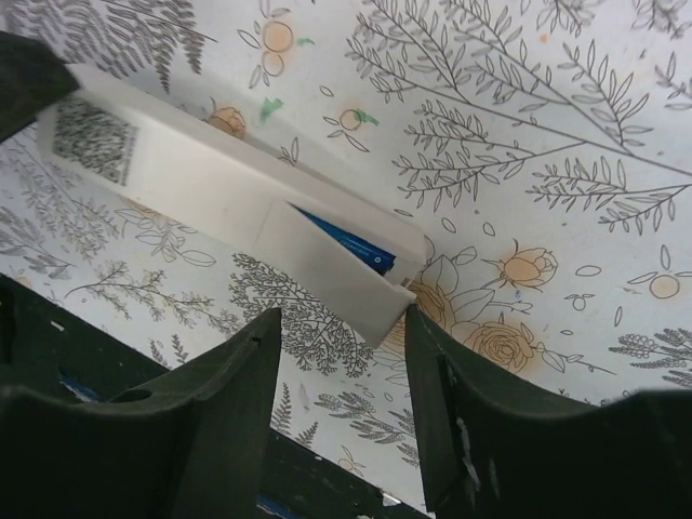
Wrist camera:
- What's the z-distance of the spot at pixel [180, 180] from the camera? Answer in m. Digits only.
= 0.154
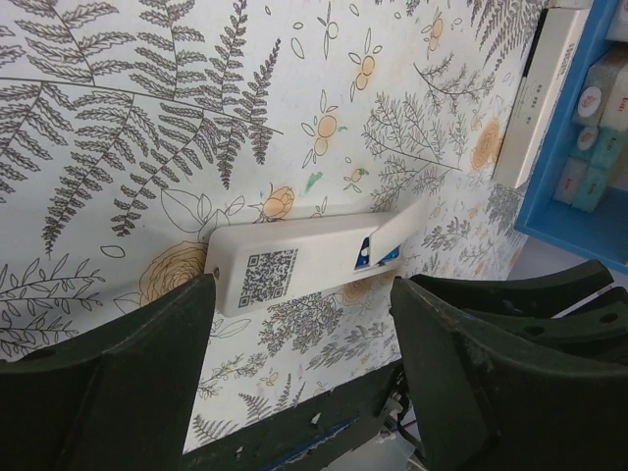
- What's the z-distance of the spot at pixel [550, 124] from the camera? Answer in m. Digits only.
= 0.450
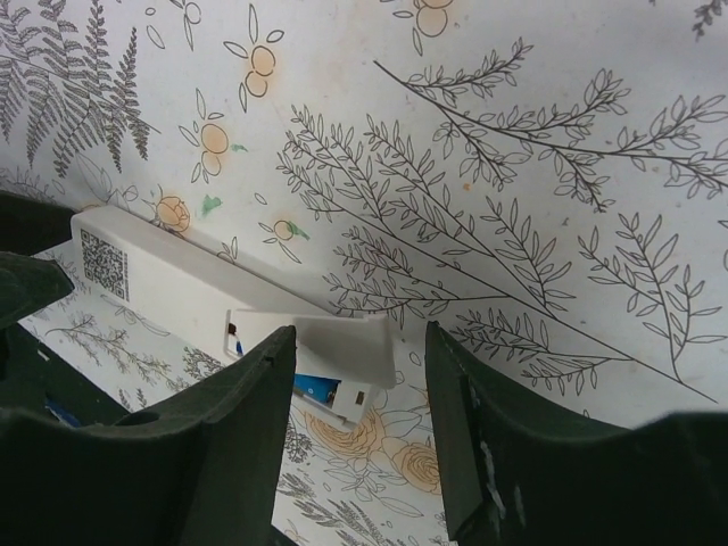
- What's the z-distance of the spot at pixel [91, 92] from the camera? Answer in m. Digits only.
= 0.187
